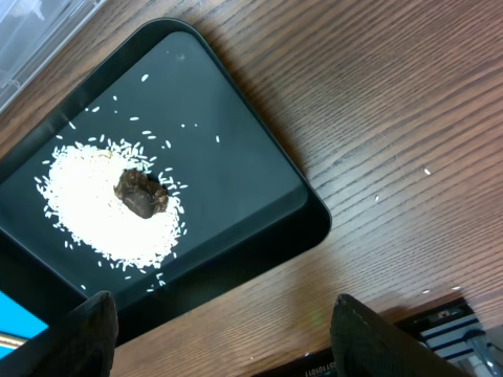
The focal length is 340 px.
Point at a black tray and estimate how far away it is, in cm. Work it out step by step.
Position in the image: (257, 218)
Edges: (47, 116), (217, 296)
Apparent size = sqrt((217 - 47)^2 + (296 - 116)^2) = 248 px
Actual size: about 19.9 cm
Depth = focal length * actual size / apparent size = 340 * 19.9 / 248 = 27.3 cm
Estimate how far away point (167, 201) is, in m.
0.285
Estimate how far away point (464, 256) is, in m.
0.299
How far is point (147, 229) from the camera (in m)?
0.302
